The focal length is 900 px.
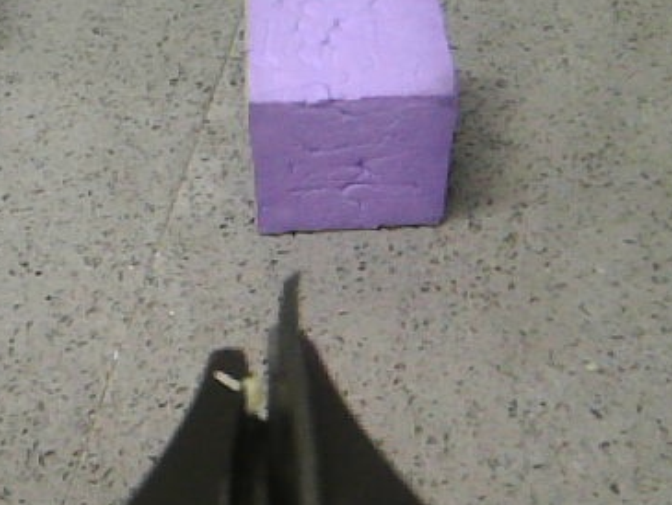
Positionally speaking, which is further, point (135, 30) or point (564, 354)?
point (135, 30)

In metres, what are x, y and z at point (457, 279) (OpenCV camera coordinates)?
(0.036, 0.008, 0.281)

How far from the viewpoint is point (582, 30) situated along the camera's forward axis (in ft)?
1.14

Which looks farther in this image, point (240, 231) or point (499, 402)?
point (240, 231)

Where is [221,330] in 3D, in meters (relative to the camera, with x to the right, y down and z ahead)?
(-0.034, 0.023, 0.269)

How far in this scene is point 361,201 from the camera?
0.916 feet

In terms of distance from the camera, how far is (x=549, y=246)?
0.946 ft

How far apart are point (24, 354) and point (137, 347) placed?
0.03 metres

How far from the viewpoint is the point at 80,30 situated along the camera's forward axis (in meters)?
0.35

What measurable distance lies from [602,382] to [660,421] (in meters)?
0.02

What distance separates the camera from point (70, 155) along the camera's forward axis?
0.31m

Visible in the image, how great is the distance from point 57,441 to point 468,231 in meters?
0.14

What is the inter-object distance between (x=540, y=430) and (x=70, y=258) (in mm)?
148

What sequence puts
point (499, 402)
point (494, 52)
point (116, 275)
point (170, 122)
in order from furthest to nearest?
point (494, 52), point (170, 122), point (116, 275), point (499, 402)

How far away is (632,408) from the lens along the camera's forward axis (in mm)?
257

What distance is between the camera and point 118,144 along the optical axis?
314mm

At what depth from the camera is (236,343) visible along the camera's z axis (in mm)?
267
